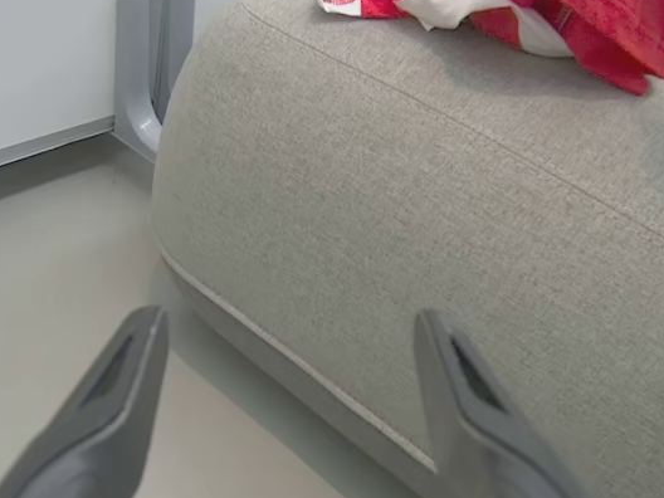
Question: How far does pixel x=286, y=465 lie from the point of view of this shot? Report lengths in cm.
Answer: 52.4

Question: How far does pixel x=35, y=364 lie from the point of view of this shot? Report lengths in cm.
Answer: 52.7

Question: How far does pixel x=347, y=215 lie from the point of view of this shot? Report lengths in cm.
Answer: 38.8

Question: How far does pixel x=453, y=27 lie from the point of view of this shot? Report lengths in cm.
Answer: 38.6

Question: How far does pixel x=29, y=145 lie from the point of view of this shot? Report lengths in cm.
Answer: 65.0

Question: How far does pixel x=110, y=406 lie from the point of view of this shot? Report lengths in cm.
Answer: 7.8

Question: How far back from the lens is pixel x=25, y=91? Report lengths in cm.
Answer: 61.1

